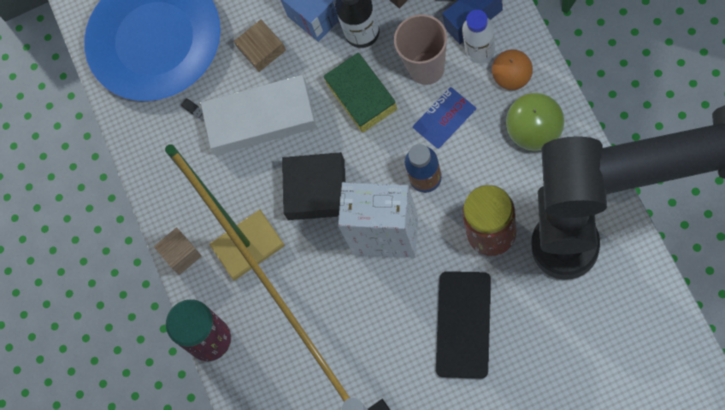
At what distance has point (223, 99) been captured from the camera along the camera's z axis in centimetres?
201.2

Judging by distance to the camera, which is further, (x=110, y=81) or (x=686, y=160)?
(x=110, y=81)

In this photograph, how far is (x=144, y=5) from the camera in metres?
2.11

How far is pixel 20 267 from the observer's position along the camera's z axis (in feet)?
9.89

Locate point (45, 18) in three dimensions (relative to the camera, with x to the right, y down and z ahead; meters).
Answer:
(-0.755, -0.445, 3.194)

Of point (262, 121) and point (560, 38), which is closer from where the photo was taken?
point (262, 121)

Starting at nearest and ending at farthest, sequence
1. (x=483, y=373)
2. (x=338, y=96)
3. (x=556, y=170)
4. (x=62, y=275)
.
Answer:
(x=556, y=170), (x=483, y=373), (x=338, y=96), (x=62, y=275)

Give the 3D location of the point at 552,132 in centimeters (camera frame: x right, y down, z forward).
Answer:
(27.0, -10.2, 190.0)

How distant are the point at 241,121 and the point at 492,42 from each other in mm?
390

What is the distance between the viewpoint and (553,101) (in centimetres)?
191.3

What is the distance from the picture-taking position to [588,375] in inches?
73.02

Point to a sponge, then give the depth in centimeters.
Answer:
[360,92], 198.6 centimeters

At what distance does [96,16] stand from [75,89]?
3.470 ft

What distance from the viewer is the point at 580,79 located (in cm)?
297.4

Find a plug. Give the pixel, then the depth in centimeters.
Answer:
(191, 108), 204.3 centimeters

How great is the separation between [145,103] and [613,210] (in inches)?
28.62

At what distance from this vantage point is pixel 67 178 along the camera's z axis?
3065 millimetres

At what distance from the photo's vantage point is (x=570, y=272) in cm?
186.5

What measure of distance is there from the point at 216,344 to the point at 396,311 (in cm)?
26.0
